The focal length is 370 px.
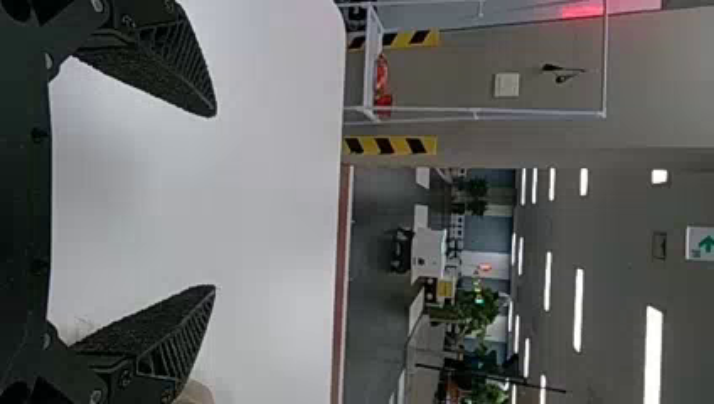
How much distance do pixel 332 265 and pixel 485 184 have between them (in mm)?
11740

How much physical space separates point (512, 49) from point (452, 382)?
1226.1cm

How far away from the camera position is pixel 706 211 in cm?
274.2

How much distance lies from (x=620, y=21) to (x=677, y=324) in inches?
104.71

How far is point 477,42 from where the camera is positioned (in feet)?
6.66

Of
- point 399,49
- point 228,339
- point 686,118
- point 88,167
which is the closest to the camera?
point 88,167

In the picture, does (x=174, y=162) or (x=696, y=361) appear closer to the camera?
(x=174, y=162)

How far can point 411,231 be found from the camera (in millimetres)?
5206

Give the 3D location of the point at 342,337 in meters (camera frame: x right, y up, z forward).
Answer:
(-0.127, -1.189, 3.157)

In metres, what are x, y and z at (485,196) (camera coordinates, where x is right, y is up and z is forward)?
(4.084, 0.141, 11.581)

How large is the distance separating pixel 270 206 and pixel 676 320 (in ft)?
13.11

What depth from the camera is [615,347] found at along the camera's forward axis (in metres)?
4.29

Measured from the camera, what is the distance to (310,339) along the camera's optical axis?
21.09 inches

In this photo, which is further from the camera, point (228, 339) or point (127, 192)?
point (228, 339)

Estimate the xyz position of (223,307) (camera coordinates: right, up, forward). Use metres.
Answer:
(-0.129, -0.103, 0.351)

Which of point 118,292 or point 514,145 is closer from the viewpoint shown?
point 118,292

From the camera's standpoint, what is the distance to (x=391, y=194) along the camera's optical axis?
15.862 feet

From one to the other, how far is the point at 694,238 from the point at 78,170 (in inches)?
131.11

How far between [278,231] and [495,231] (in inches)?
426.51

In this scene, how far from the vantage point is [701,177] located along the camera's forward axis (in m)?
2.82

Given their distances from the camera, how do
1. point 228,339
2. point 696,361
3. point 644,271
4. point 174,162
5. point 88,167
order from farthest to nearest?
point 644,271 → point 696,361 → point 228,339 → point 174,162 → point 88,167

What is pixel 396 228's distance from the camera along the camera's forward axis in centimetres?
525.5

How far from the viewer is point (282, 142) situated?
43.9cm
